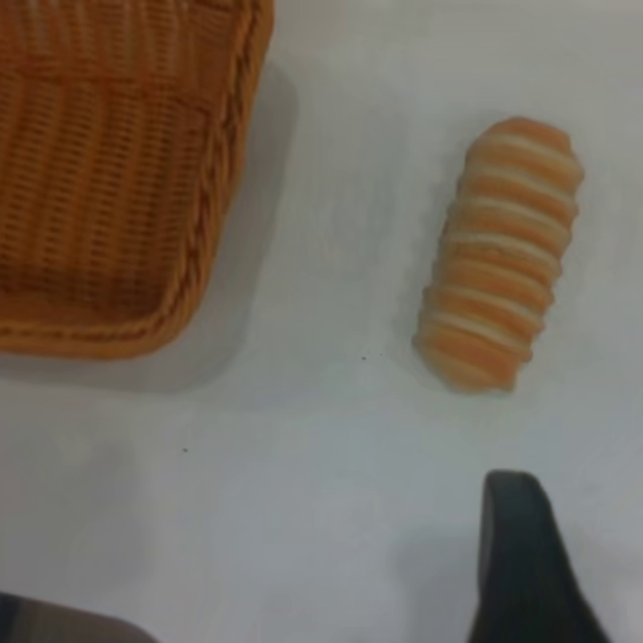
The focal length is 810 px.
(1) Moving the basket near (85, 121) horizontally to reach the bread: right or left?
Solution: Right
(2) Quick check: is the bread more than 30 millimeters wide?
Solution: Yes
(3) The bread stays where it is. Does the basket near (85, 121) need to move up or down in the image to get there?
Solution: Down
